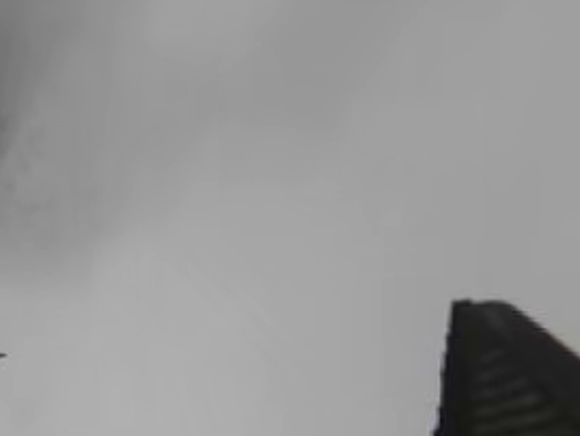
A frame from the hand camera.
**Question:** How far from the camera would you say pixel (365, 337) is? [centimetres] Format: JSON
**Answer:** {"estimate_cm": 39.6}

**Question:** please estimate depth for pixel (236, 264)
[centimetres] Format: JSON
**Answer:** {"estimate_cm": 39.2}

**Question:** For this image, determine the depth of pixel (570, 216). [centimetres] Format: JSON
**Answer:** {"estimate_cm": 40.1}

